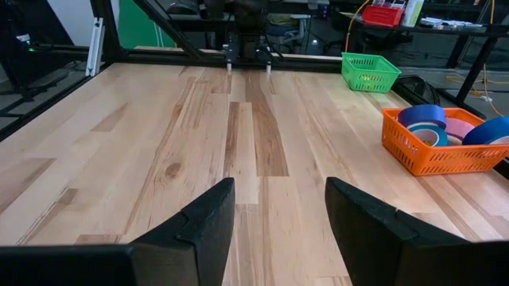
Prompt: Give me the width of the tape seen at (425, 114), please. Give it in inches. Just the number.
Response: 1.2

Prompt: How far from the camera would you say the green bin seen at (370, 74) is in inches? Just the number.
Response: 23.7

